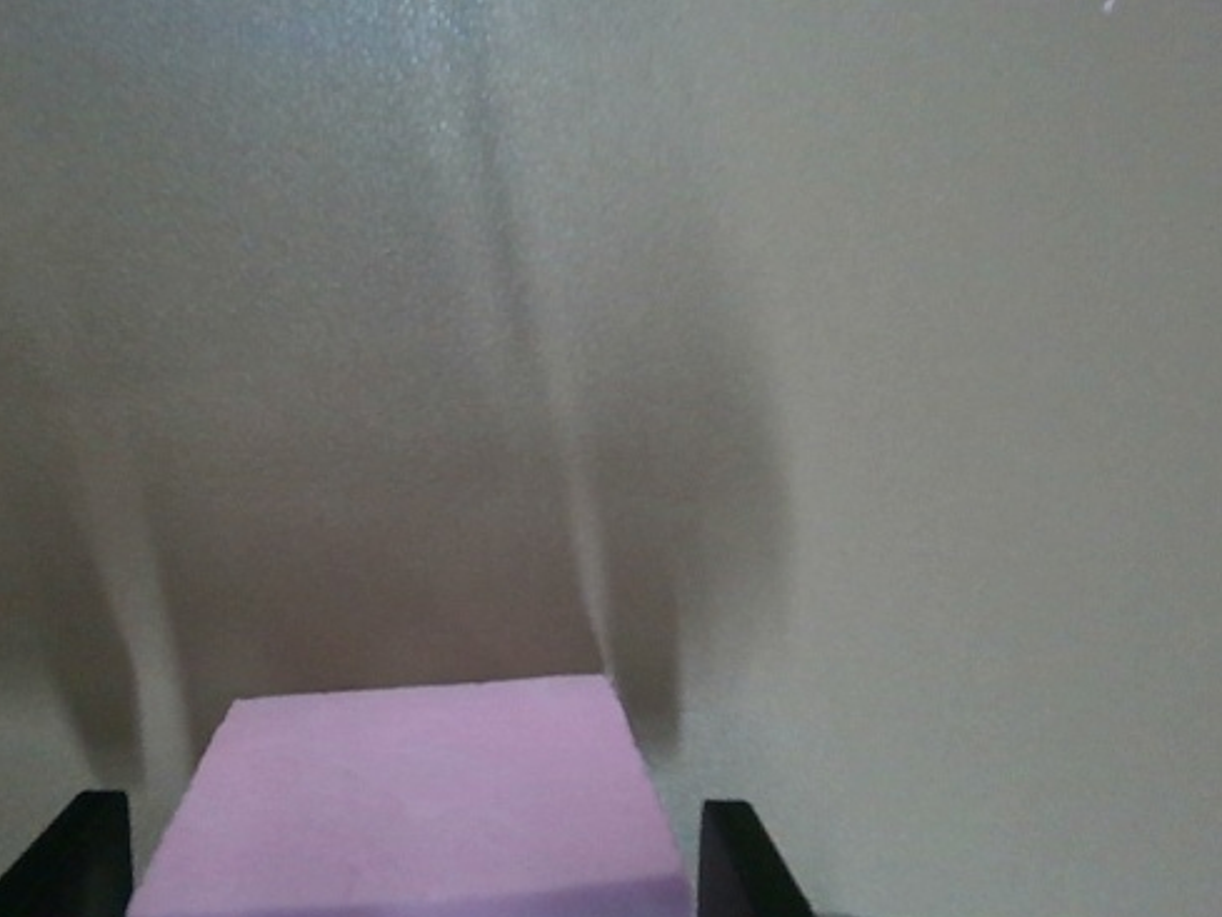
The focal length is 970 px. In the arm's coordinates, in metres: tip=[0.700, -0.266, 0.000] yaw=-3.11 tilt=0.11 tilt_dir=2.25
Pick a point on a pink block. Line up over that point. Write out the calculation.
Pink block: at (413, 860)
Spot straight below the gripper: (416, 832)
Offset right in the picture ~ 0.000 m
Offset up in the picture ~ 0.026 m, ignoring height (the point only appears below the landing spot because of the viewpoint)
Picture right, in the arm's axes = (cos(yaw), sin(yaw)) = (cos(-3.11), sin(-3.11)) = (-1.000, -0.032)
Picture up, in the arm's axes = (-sin(yaw), cos(yaw)) = (0.032, -1.000)
Move = offset right * picture right + offset up * picture up = 0.000 * (-1.000, -0.032) + 0.026 * (0.032, -1.000) = (0.001, -0.026) m
Goal = tip + move = (0.700, -0.266) + (0.001, -0.026) = (0.701, -0.292) m
Length of the move = sqrt(0.001**2 + (-0.026)**2) = 0.026 m
Lined up already (within 0.02 m)? 0.026 >= 0.02, so no
